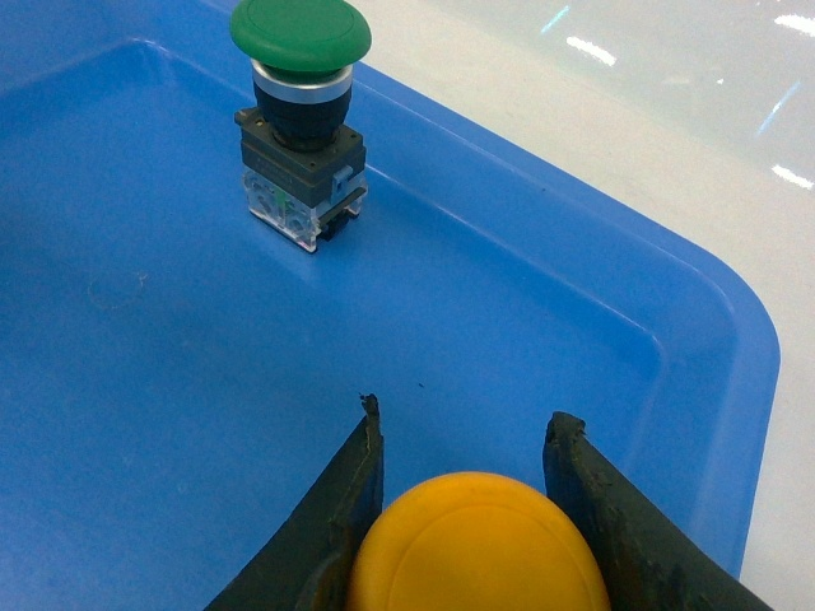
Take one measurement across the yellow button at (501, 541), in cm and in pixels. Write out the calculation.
True size ≈ 3.2 cm
Opposite edges: (366, 541), (585, 541)
Apparent size = 585 - 366 = 219 px
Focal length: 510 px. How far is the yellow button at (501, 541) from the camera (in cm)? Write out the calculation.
Distance = focal length * true size / apparent size = 510 * 3.2 / 219 = 7.5 cm
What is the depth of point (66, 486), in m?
0.132
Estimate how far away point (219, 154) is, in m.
0.210
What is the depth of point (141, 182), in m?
0.195
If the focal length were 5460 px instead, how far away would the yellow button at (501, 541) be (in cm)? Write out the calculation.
Distance = focal length * true size / apparent size = 5460 * 3.2 / 219 = 79.8 cm
